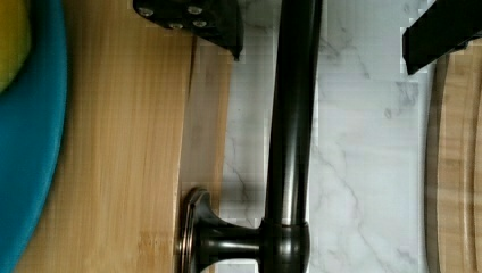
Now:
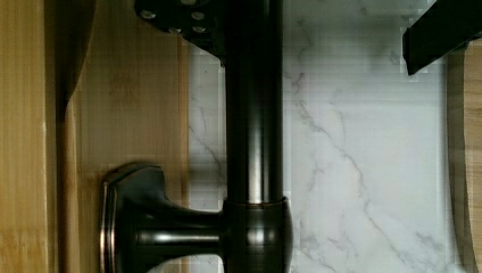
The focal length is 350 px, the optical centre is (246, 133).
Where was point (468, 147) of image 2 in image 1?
[440, 186]
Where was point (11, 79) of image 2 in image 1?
[158, 133]
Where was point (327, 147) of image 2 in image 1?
[332, 177]
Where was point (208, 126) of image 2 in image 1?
[238, 154]
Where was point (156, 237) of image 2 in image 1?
[225, 241]
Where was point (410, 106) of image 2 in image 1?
[398, 150]
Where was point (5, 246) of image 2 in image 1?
[142, 243]
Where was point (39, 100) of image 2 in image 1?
[176, 148]
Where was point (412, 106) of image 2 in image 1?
[398, 150]
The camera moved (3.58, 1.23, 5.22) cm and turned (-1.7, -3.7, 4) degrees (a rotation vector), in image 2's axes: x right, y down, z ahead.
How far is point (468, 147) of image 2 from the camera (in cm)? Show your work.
In image 1: (440, 186)
Lens distortion: small
With the camera's turn undone = (440, 186) rotated by (1.7, 3.7, -4) degrees = (473, 162)
Shift in y = 162 - 147 = 15 px
Pixels from centre = 162 - 133 = 29 px
Depth = (focal length * move down - pixels from centre * move ahead) / shift = (350 * 1.23 - 29 * 5.22) / 15 = (430.5 - 151.38) / 15 = 279.12 / 15 = 18.6 cm
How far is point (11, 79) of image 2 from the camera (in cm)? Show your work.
In image 1: (158, 133)
Lens distortion: small
With the camera's turn undone = (158, 133) rotated by (1.7, 3.7, -4) degrees = (181, 128)
Shift in x = 181 - 11 = 170 px
Pixels from centre = 181 - 246 = -65 px
Depth = (focal length * move right - pixels from centre * move ahead) / shift = (350 * 3.58 - (-65) * 5.22) / 170 = (1253 - (-339.3)) / 170 = 1592.3 / 170 = 9.4 cm
